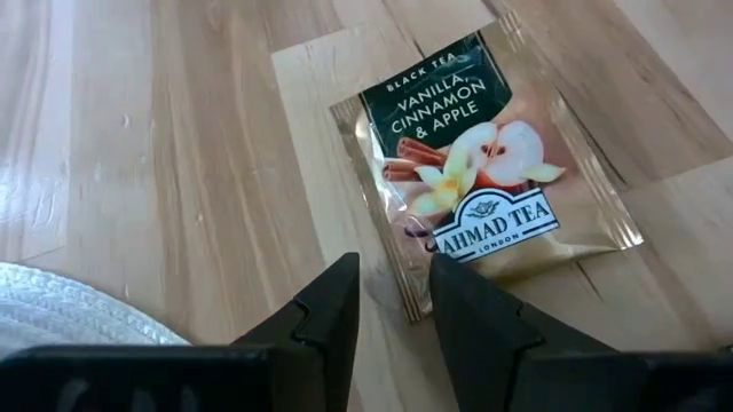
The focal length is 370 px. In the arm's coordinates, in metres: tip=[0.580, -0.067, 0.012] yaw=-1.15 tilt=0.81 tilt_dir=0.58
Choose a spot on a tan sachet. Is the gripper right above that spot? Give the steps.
Tan sachet: pixel (489, 192)
Spot straight below the gripper: (403, 273)
Offset right in the picture ≈ 0.026 m
Offset up in the picture ≈ 0.020 m
Picture right, in the arm's axes = (cos(yaw), sin(yaw)) = (cos(-1.15), sin(-1.15)) = (0.408, -0.913)
Picture up, in the arm's axes = (-sin(yaw), cos(yaw)) = (0.913, 0.408)
Move = offset right × picture right + offset up × picture up = 0.026 × (0.408, -0.913) + 0.020 × (0.913, 0.408) = (0.029, -0.016) m
Goal = tip + move = (0.580, -0.067) + (0.029, -0.016) = (0.609, -0.083) m
Length of the move = √(0.029² + (-0.016)²) = 0.033 m
Lined up (within 0.02 m)? 0.033 ≥ 0.02, so no
